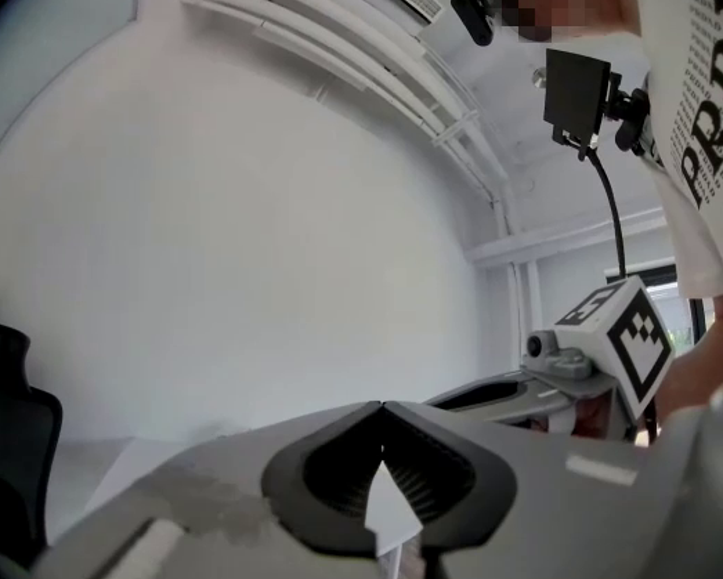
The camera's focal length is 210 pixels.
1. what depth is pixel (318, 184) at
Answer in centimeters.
about 105.7 cm
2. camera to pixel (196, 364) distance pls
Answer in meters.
about 0.641 m
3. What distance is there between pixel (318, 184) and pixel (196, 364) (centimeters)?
about 101.1 cm
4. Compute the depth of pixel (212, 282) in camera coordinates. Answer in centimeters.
about 72.1 cm
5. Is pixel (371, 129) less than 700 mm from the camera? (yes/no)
no
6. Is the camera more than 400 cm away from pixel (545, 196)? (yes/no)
no
